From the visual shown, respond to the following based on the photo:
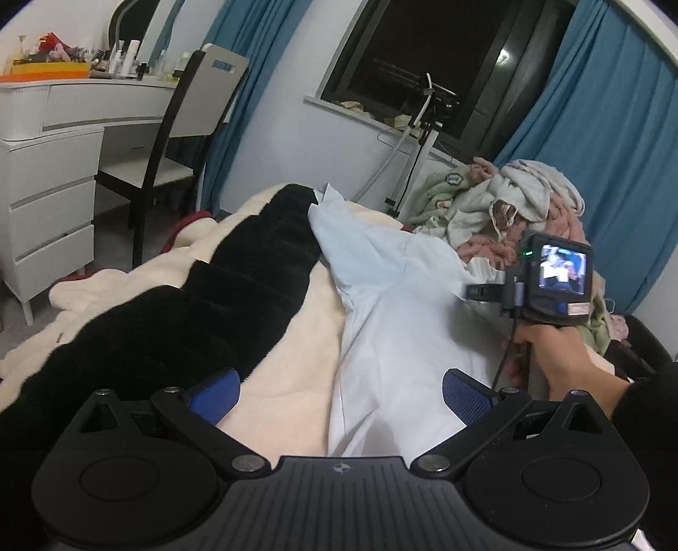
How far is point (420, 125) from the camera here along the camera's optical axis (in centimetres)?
119.1

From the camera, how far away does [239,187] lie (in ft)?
5.58

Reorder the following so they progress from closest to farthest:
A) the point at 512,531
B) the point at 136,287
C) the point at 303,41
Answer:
the point at 512,531
the point at 136,287
the point at 303,41

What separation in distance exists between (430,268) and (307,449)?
0.33 m

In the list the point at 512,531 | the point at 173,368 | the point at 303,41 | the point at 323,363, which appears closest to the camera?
the point at 512,531

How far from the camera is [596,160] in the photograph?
1.19 meters

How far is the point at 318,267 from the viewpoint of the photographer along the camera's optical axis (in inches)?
13.49

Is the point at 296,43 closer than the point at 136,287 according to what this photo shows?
No

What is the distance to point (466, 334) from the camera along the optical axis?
352 mm

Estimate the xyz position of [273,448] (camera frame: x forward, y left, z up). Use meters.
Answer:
(0.165, 0.040, -0.089)

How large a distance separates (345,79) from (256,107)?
20.52 inches

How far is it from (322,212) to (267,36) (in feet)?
5.14

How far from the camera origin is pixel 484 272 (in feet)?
1.70

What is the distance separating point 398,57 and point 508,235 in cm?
115.5

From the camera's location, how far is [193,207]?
1448 mm

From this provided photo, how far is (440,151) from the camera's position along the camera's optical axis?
4.814ft

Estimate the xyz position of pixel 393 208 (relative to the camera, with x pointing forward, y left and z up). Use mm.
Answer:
(1335, -219, 381)

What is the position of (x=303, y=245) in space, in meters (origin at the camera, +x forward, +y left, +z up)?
(0.352, 0.045, 0.057)

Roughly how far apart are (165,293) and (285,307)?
3.92 inches

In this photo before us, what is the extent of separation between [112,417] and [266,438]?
0.11m

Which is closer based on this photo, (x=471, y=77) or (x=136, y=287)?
(x=136, y=287)

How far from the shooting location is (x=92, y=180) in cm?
73.5

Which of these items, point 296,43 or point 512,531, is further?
point 296,43
